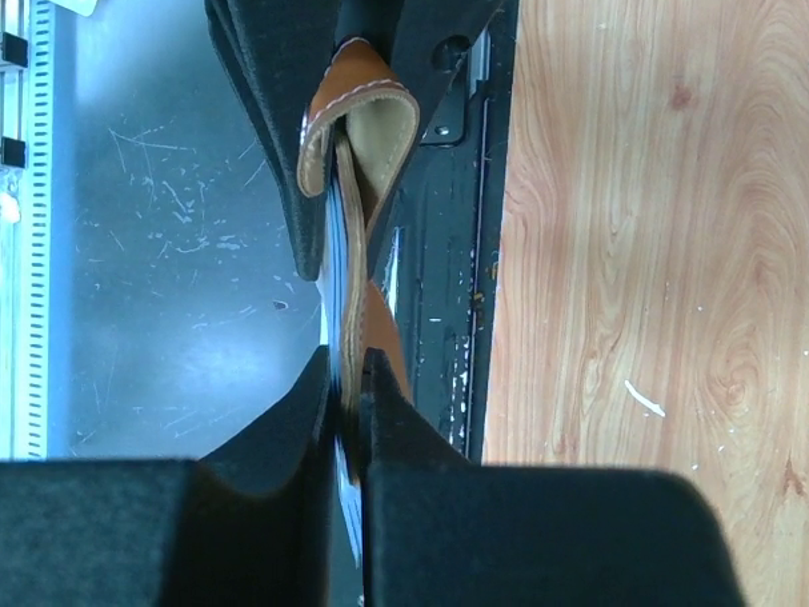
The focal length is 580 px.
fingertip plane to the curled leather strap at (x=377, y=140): 2 centimetres.
